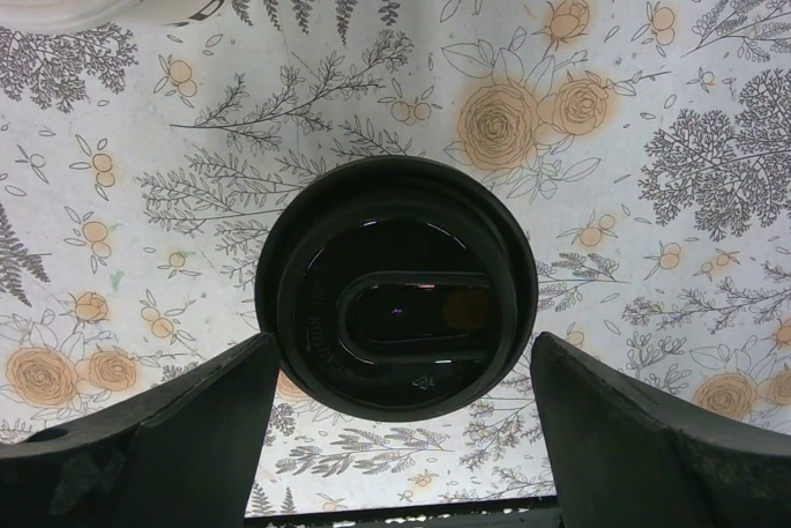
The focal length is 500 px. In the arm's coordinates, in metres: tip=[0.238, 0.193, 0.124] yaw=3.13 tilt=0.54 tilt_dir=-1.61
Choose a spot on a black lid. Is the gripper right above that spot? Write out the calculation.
Black lid: at (395, 283)
Going straight down, the gripper lands at: (402, 344)
Offset right in the picture ≈ -0.002 m
Offset up in the picture ≈ 0.020 m
Picture right, in the arm's axes = (cos(yaw), sin(yaw)) = (cos(3.13), sin(3.13)) = (-1.000, 0.012)
Picture up, in the arm's axes = (-sin(yaw), cos(yaw)) = (-0.012, -1.000)
Move = offset right × picture right + offset up × picture up = -0.002 × (-1.000, 0.012) + 0.020 × (-0.012, -1.000) = (0.002, -0.020) m
New position = tip + move = (0.238, 0.193) + (0.002, -0.020) = (0.240, 0.173) m
Distance to move = √(0.002² + (-0.020)²) = 0.02010 m
Lined up (within 0.02 m)? 0.02010 ≥ 0.02, so no
